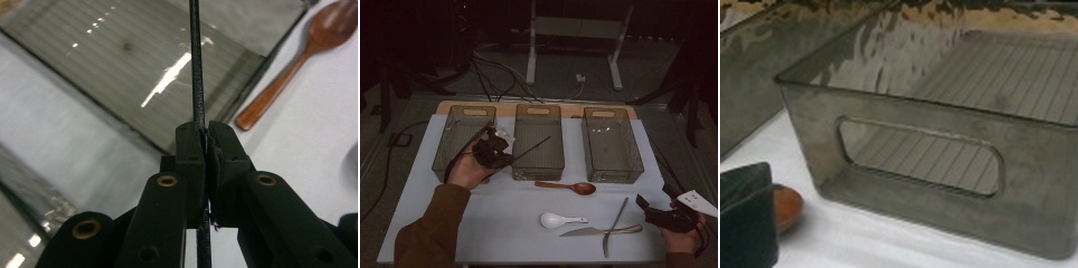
**Question:** depth from camera for point (934, 231)
Report lengths in mm. A rough figure will do. Write numbers in words.
**Answer:** two hundred twenty-two millimetres

**Question:** depth from camera for point (1051, 103)
Report lengths in mm. A rough figure will do. Write numbers in words.
**Answer:** three hundred four millimetres

**Question:** depth from camera for point (804, 237)
Report lengths in mm. A rough figure will do. Write numbers in words.
**Answer:** two hundred thirty-five millimetres

**Question:** depth from camera for point (770, 154)
Report lengths in mm. A rough figure will do. Write numbers in words.
**Answer:** three hundred five millimetres

**Question:** depth from camera for point (922, 208)
Report lengths in mm. A rough figure will do. Write numbers in words.
**Answer:** two hundred eighteen millimetres

**Question:** depth from camera for point (884, 121)
Report lengths in mm. A rough figure will do. Write numbers in words.
**Answer:** one hundred ninety-five millimetres

**Question:** Quick one: depth of point (1024, 47) (mm)? A rough figure will do. Write numbers in words.
**Answer:** three hundred eighty-six millimetres

